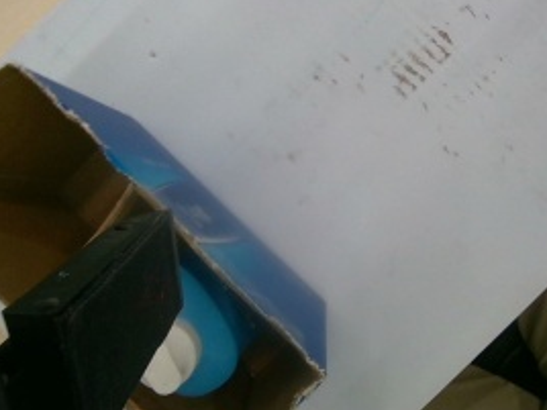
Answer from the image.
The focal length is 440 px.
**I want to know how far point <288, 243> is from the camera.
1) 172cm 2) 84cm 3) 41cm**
3

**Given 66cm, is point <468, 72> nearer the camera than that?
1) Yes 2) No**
1

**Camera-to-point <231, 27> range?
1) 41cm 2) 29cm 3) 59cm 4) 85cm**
1

